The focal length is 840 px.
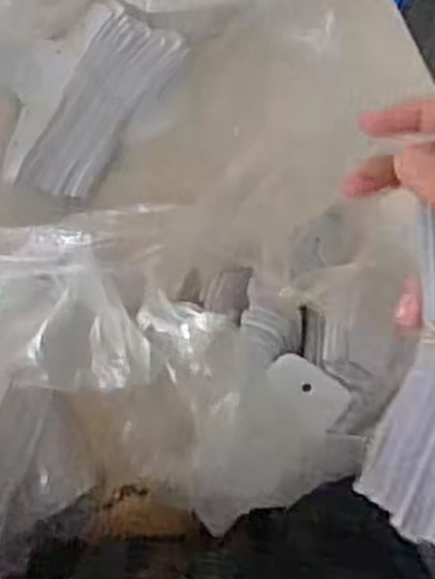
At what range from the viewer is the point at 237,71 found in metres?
0.588

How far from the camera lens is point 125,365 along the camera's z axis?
0.445 meters

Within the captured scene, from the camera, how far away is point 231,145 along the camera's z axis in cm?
58.9

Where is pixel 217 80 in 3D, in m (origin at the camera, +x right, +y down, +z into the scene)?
(0.001, -0.150, 0.595)

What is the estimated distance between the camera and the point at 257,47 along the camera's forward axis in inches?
22.83

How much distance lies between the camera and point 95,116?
0.575 meters

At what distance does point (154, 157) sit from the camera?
2.005 ft

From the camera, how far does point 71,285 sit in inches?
17.41

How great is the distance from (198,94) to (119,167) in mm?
79

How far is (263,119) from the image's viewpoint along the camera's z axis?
58.1 cm

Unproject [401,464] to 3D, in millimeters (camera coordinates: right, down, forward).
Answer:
(75, 71, 388)

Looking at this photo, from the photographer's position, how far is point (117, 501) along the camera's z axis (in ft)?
1.935

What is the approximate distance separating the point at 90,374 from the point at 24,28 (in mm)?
250

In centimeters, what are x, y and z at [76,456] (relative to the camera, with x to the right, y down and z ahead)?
(-8.9, 10.2, 54.4)
